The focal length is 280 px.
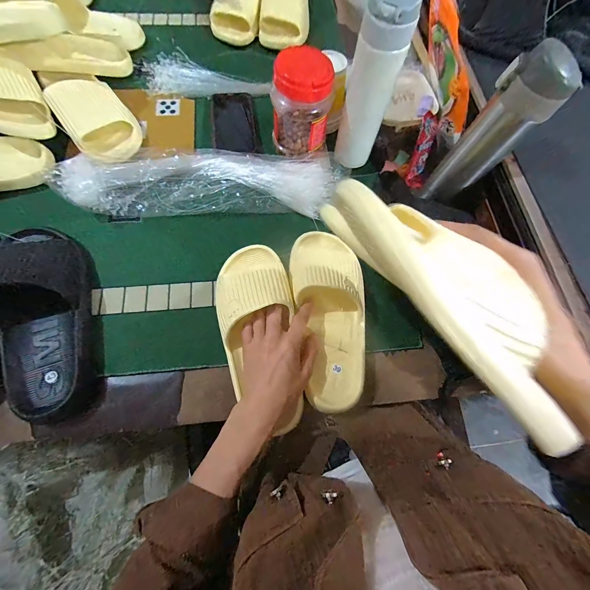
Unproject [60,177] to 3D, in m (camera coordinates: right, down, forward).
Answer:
(-0.332, -0.166, 0.393)

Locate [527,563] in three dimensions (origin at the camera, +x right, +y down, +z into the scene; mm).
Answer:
(146, 168, 174)

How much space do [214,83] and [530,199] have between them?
581 mm

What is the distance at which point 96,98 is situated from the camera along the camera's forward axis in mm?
476

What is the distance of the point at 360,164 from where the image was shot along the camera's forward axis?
48.6 cm

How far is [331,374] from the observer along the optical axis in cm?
36.4

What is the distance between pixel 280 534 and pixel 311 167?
44.3 cm

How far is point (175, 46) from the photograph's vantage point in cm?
58.7

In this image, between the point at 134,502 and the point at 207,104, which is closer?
the point at 134,502

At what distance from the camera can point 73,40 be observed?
1.616 feet

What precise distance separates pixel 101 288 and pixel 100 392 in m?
0.14

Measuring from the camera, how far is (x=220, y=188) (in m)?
0.46

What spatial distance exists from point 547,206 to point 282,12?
0.77 meters

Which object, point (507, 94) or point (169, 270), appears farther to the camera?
point (169, 270)

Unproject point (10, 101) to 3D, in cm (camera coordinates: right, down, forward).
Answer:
(-43.6, -29.7, 42.7)

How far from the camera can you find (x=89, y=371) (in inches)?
13.92

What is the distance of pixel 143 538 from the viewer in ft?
0.86

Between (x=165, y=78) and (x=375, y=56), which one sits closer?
(x=375, y=56)

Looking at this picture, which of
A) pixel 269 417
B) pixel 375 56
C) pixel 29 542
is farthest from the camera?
pixel 29 542

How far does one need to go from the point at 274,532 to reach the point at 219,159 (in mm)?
494

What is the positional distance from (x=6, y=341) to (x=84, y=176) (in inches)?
9.64

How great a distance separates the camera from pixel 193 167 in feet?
1.52

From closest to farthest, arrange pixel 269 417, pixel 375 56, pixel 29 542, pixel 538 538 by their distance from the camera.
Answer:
pixel 538 538 → pixel 269 417 → pixel 375 56 → pixel 29 542
